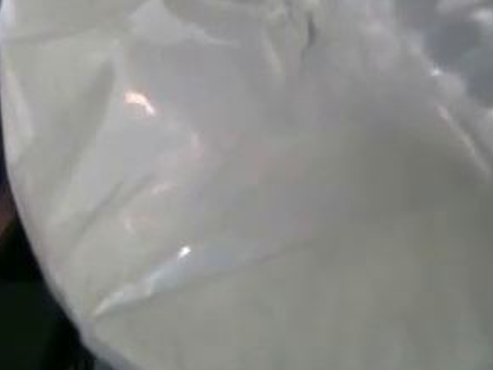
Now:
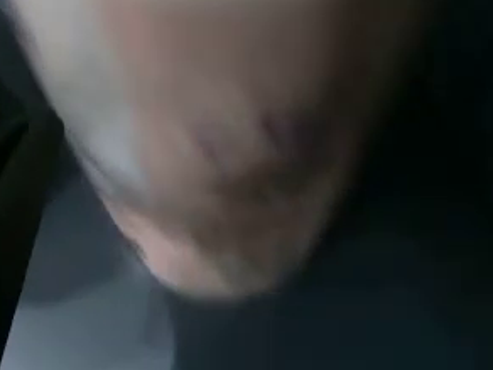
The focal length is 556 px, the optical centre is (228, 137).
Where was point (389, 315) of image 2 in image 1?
out of view
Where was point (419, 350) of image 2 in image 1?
out of view
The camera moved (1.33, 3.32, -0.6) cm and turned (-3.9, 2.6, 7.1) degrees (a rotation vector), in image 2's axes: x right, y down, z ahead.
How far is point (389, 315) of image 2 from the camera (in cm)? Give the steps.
Match in image 1: out of view, so can't triangulate
Depth ≈ 20.1 cm
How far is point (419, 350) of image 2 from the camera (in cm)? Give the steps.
Match in image 1: out of view, so can't triangulate
Depth ≈ 19.6 cm
